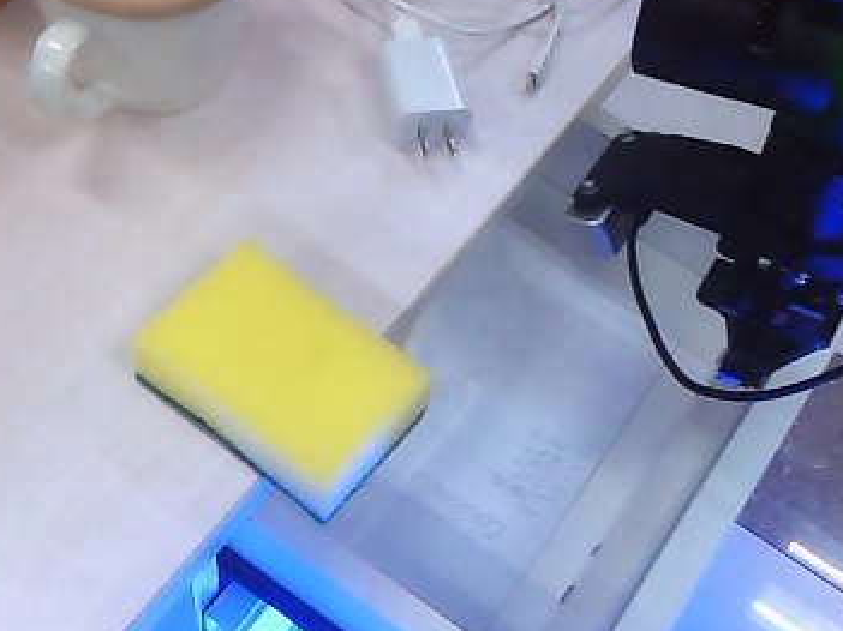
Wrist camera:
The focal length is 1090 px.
Looking at the cleaning sponge @ [279, 370], how wide is it? I need it in inches.
Answer: I'd say 2.8 inches.
The cleaning sponge @ [279, 370]: how long? I need it in inches.
Answer: About 4.2 inches.
I want to know how far the handwritten sheet @ [524, 464] is from the camera. I need it in inches.
Answer: Roughly 25.6 inches.
Give the 3D distance separating the handwritten sheet @ [524, 464] and the cleaning sponge @ [279, 370]. I need it in inches.
Answer: That's roughly 10.0 inches.
